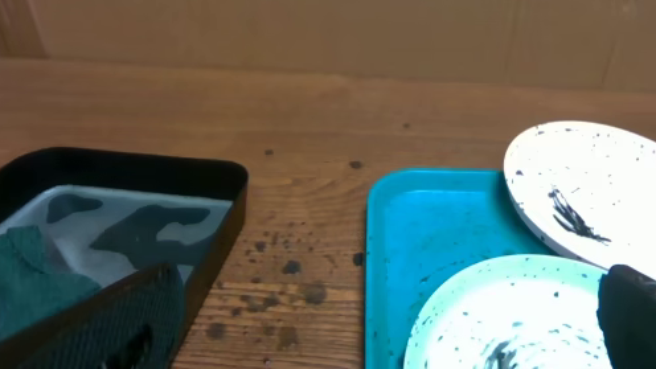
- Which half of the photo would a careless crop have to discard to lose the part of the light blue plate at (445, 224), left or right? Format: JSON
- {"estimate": "right"}
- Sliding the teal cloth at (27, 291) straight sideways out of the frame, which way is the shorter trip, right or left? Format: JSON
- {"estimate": "left"}
